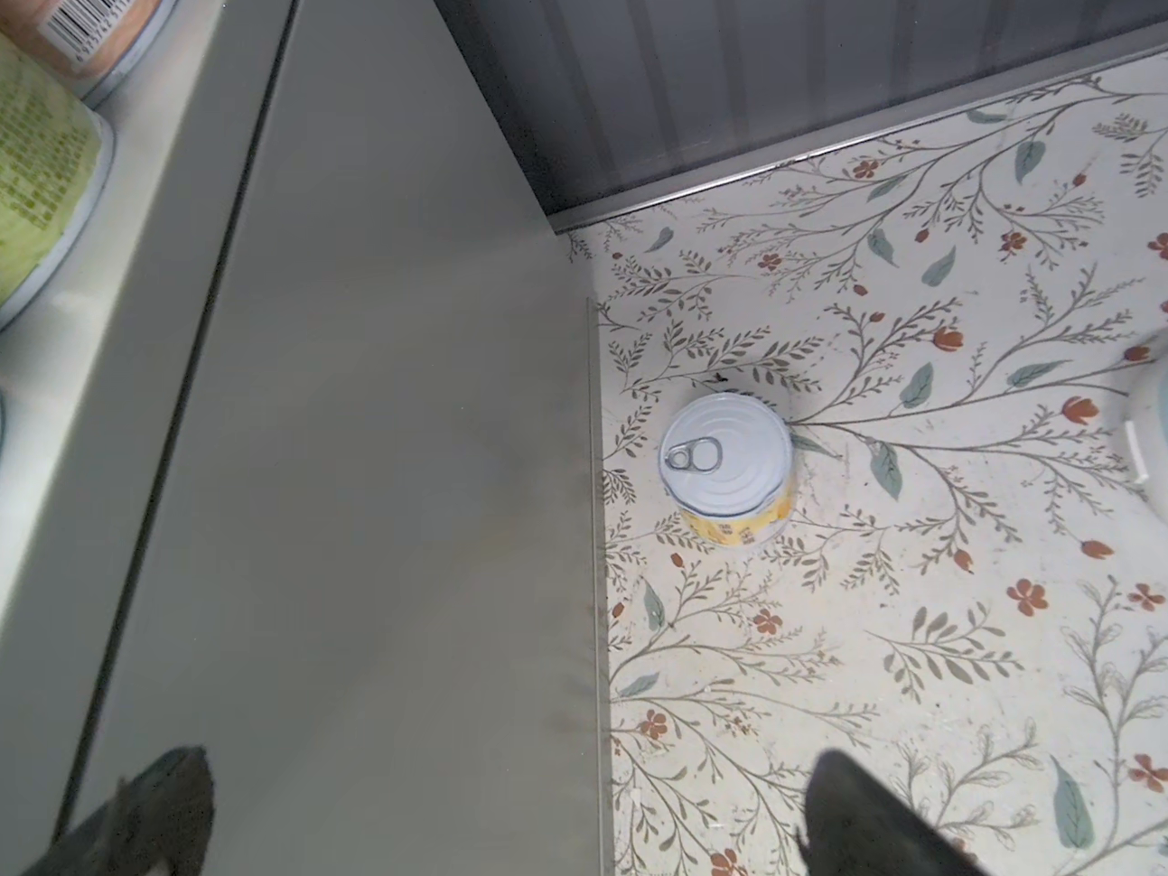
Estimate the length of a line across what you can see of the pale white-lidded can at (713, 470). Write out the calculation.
Real size ~ 7.3 cm
Opposite edges: (660, 474), (792, 465)
Apparent size = sqrt((792 - 660)**2 + (474 - 465)**2) = 132 px
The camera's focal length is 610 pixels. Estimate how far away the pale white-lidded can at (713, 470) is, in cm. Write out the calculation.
Depth = focal length * real size / apparent size = 610 * 7.3 / 132 = 33.7 cm
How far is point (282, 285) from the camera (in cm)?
17.4
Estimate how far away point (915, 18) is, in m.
0.428
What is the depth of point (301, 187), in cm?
18.8
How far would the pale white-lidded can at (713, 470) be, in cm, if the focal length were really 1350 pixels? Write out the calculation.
Depth = focal length * real size / apparent size = 1350 * 7.3 / 132 = 74.7 cm
